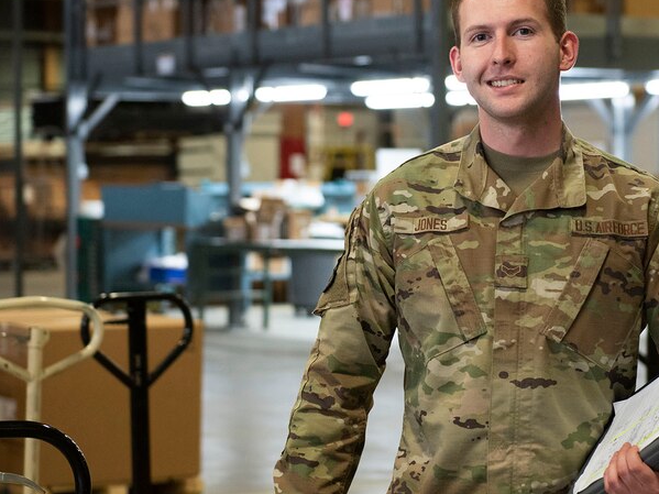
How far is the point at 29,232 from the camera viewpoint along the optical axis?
26418mm

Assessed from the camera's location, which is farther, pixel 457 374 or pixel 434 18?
pixel 434 18

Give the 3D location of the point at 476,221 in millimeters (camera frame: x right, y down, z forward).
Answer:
(234, -40, 2488)

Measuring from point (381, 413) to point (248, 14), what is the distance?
6.66 metres

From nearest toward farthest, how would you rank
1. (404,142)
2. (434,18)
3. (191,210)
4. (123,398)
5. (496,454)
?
(496,454) → (123,398) → (434,18) → (191,210) → (404,142)

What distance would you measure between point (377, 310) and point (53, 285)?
72.0 feet

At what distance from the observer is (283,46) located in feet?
51.5

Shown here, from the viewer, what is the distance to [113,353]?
290 inches

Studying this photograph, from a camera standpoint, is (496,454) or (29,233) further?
(29,233)

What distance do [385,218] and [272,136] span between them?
27.1 m

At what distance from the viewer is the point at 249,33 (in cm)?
1614

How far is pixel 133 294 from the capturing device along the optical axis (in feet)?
16.6

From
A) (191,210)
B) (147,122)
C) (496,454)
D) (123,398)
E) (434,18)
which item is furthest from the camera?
(147,122)

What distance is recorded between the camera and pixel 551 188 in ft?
8.12

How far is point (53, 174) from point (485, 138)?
27.7m

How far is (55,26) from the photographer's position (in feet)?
96.6

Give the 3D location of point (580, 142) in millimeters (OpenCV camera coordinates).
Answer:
(421, -175, 2623)

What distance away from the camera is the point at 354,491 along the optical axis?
25.7 feet

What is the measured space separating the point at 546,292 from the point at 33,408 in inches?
95.2

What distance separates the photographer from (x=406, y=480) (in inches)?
98.0

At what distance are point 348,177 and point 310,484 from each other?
66.1 feet

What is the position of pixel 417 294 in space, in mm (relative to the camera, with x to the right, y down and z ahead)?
(140, 75, 2497)

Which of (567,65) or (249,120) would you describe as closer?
(567,65)
